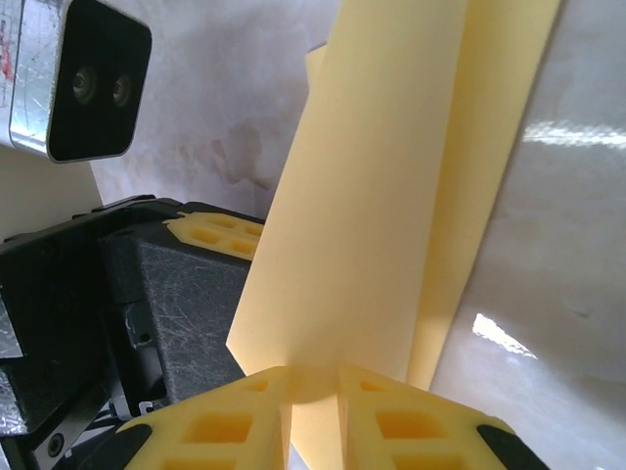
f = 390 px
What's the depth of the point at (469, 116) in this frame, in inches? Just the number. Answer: 4
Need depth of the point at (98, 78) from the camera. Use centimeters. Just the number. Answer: 10
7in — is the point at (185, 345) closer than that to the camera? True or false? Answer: True
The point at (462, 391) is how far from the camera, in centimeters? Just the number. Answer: 11
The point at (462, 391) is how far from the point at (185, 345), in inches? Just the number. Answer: 3
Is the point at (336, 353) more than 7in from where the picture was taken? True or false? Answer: False
